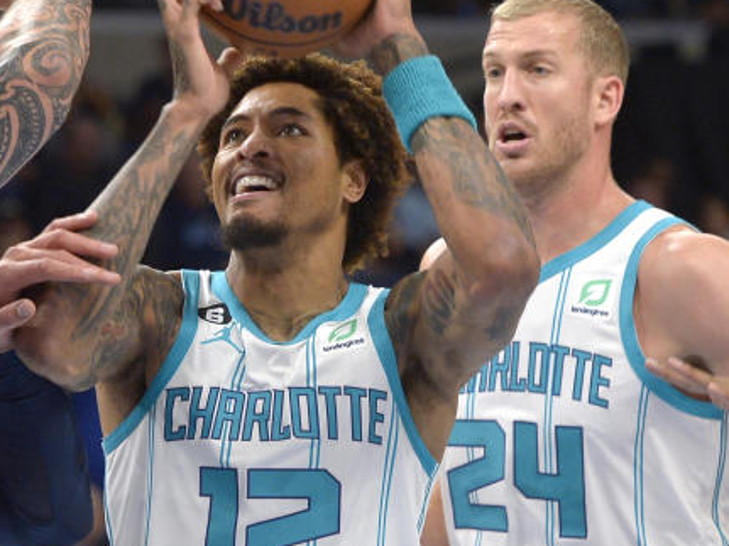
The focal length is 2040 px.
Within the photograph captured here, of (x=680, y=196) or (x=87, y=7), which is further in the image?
(x=680, y=196)

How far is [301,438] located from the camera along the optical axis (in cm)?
423

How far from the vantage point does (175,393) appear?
4299 millimetres

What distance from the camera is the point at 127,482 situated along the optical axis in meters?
4.29

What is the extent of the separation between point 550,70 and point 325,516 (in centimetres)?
146

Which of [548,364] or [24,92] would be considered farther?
[548,364]

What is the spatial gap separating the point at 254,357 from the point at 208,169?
72cm

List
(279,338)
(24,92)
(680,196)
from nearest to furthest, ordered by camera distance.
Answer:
(24,92)
(279,338)
(680,196)

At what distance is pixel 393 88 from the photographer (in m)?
4.30

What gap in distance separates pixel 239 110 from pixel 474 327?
0.84 m

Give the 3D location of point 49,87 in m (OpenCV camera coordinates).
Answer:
(-0.58, -0.34, 3.75)

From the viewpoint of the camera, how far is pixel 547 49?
5120 mm

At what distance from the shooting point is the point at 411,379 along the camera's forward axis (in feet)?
14.3

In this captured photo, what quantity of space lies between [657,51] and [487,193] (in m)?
14.2

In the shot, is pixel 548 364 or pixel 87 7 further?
pixel 548 364

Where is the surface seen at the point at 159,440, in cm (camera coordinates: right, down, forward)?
(-43, 35, 428)

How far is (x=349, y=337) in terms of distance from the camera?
4.37 m

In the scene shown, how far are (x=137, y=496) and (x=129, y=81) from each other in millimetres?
13565

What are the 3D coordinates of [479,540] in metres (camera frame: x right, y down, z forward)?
(0.27, 0.62, 4.74)

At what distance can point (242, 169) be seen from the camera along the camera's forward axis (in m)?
4.53

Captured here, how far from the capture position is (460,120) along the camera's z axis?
168 inches

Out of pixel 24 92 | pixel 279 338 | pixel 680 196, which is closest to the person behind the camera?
pixel 24 92

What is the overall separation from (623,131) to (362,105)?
40.8ft
